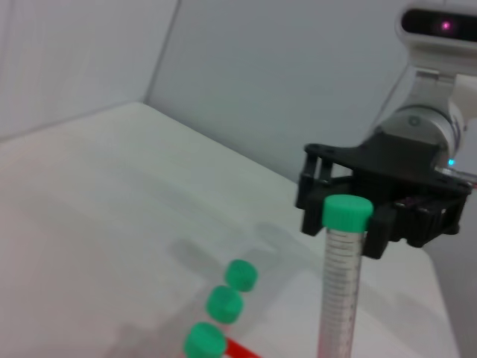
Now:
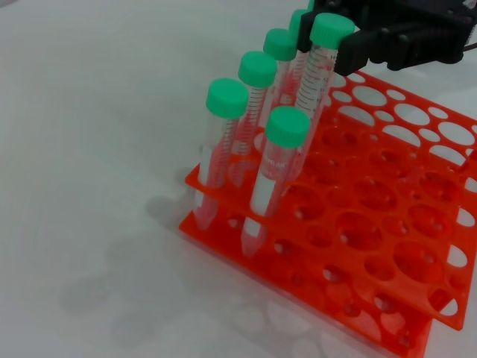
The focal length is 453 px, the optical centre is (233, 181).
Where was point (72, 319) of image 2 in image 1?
out of view
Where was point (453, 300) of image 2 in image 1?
out of view
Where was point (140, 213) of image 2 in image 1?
out of view
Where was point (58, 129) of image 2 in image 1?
out of view
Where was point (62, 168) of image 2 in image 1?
out of view
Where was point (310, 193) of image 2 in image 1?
out of view
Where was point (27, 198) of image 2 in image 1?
out of view
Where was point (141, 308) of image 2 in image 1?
out of view
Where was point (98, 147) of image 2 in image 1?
out of view
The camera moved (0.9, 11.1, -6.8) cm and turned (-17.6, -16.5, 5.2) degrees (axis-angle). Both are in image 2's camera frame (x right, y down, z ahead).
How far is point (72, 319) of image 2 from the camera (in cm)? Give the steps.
In image 1: out of view, so can't triangulate
Depth by eye ≈ 24.5 cm
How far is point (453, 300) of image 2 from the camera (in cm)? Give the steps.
In image 1: out of view, so can't triangulate
Depth by eye ≈ 25.9 cm
